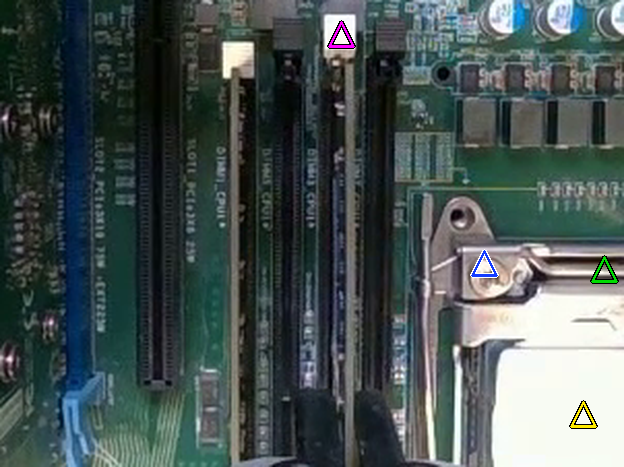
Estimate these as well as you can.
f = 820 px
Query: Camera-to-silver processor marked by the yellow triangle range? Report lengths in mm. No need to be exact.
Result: 186 mm
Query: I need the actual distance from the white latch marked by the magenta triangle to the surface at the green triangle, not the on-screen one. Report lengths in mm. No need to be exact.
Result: 80 mm
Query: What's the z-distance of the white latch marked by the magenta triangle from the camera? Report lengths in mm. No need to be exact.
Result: 161 mm
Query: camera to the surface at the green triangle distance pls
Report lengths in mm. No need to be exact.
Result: 185 mm
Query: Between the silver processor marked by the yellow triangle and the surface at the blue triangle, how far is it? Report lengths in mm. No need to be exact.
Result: 41 mm
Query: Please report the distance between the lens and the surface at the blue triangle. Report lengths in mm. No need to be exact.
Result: 182 mm
